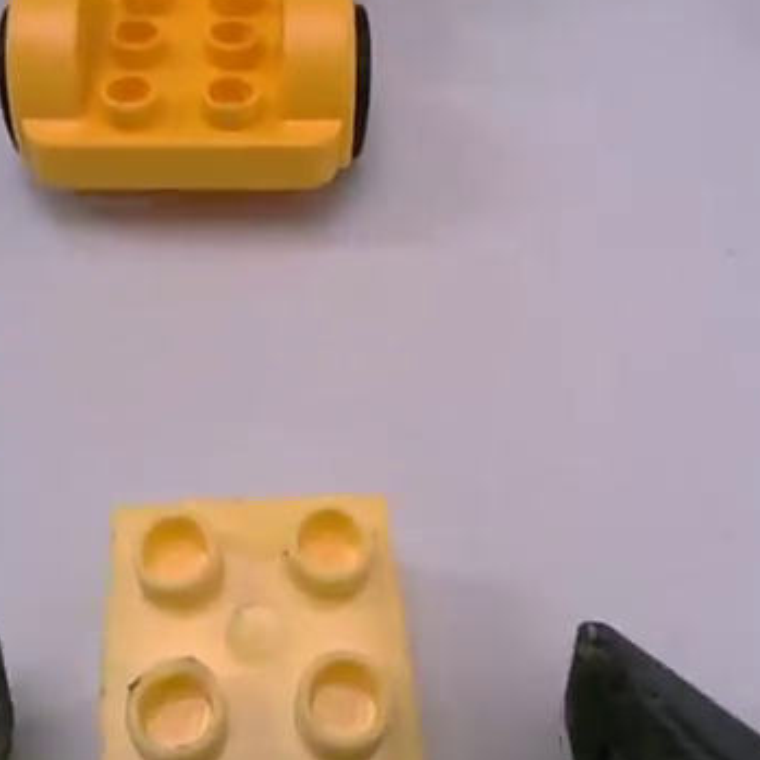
How far left or right of the fingertips is the loose block @ (255, 691)? Tell me briefly.
Answer: Best guess: 0.004m left.
Please report the distance between the lens and the loose block @ (255, 691). Tell me briefly.
Answer: Close to 0.084m.
